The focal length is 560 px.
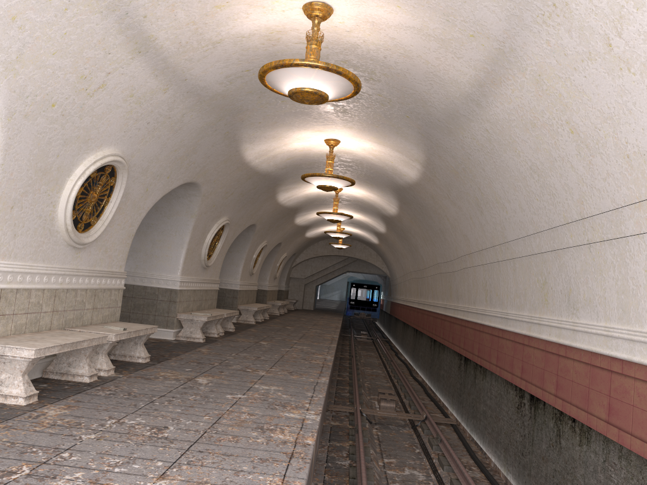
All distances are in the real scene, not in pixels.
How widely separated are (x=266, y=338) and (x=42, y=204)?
7768 mm

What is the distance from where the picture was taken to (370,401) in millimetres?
12706

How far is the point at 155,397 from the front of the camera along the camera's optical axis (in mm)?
5751

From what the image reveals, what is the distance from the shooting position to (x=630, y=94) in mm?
3813

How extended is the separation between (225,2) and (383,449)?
22.5 ft

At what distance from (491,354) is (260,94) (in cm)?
521

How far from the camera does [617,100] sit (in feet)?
13.1

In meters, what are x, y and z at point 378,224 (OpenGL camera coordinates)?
(1.91, 0.63, -19.55)

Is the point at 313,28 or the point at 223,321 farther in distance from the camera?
the point at 223,321

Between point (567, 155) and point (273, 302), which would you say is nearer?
point (567, 155)

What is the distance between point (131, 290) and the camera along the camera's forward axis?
431 inches

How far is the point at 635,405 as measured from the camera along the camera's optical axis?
4331 millimetres

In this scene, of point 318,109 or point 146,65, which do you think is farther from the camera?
point 318,109

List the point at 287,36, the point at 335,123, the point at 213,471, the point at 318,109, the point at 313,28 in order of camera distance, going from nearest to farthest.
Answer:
the point at 213,471 < the point at 313,28 < the point at 287,36 < the point at 318,109 < the point at 335,123

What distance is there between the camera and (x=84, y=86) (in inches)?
210

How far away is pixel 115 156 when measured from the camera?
6538mm

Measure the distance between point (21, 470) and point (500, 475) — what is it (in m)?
6.35

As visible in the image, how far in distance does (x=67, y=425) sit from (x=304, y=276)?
25.9 metres

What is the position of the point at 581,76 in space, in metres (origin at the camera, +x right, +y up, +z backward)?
(1.94, 1.25, -4.21)

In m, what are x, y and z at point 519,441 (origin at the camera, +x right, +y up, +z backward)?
(2.54, -2.57, -7.26)

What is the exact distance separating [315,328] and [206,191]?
8.66 metres

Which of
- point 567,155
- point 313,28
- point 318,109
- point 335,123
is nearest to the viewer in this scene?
point 567,155

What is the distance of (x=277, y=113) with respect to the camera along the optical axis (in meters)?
8.61
